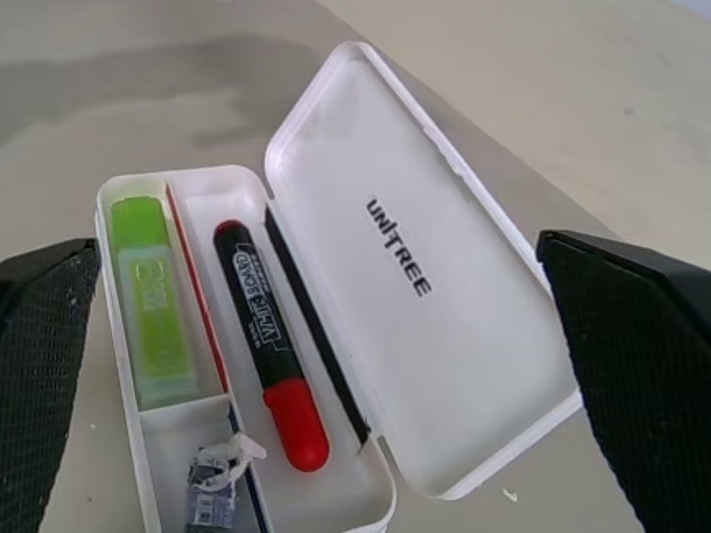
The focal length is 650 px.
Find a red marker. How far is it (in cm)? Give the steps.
Location: (288, 397)
Edge pixels: (253, 352), (290, 339)
Span in the image = √((290 − 253)² + (352 − 339)²) = 39 px
Actual span ≈ 1.7 cm
Depth = focal length × actual span ÷ span in the image = 650 × 1.7 ÷ 39 = 28.3 cm
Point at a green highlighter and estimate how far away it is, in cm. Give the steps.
Location: (165, 369)
Edge pixels: (122, 306), (177, 296)
Span in the image = √((177 − 122)² + (306 − 296)²) = 56 px
Actual span ≈ 2.5 cm
Depth = focal length × actual span ÷ span in the image = 650 × 2.5 ÷ 56 = 29.0 cm
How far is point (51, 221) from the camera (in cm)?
34.4
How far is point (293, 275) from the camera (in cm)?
32.4
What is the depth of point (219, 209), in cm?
35.8
